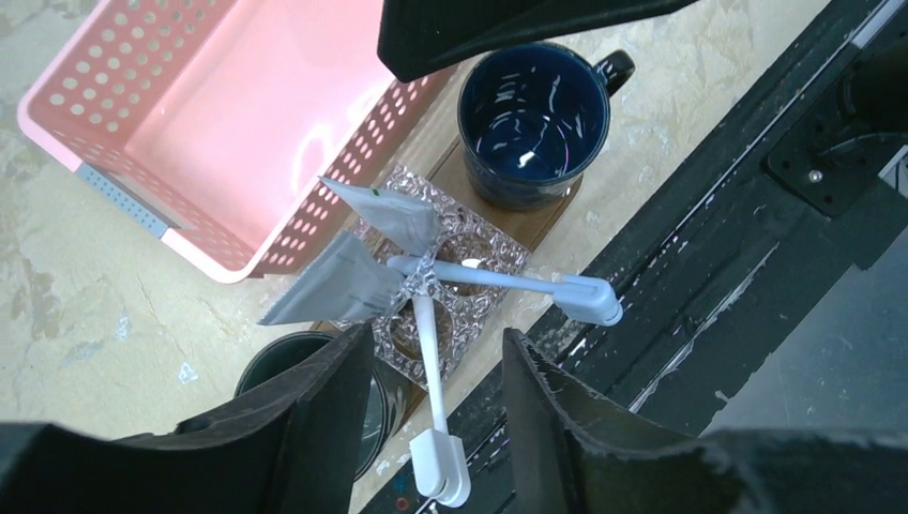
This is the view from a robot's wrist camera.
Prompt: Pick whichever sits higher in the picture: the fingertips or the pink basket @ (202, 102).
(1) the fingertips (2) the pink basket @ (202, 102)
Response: (2) the pink basket @ (202, 102)

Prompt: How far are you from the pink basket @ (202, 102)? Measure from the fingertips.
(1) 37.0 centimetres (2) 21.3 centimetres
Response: (1) 37.0 centimetres

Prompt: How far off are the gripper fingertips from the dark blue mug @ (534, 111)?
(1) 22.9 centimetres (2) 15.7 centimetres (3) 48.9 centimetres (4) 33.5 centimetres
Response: (1) 22.9 centimetres

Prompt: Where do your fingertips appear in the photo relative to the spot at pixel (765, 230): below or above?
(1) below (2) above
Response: (1) below

